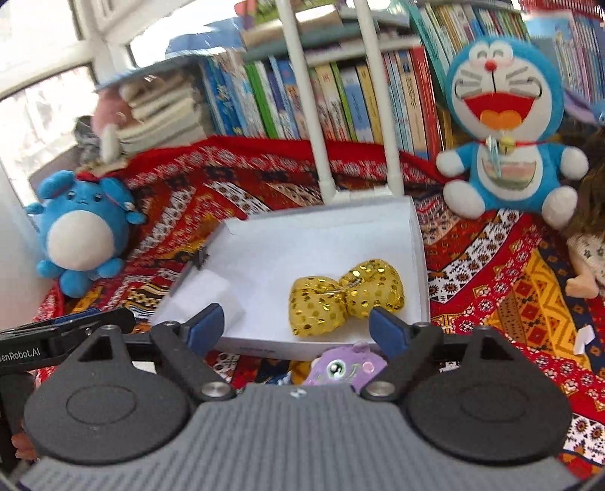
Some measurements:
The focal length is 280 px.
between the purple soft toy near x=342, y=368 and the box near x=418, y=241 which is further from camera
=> The box is the more distant one.
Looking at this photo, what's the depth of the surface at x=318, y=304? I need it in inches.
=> Around 9.6 in.
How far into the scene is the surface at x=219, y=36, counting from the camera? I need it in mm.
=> Roughly 472 mm from the viewpoint.
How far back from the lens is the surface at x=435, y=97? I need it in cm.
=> 35.5 cm from the camera.
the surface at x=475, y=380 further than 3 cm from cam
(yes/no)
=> Yes
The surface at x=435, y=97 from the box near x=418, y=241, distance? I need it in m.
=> approx 0.244 m
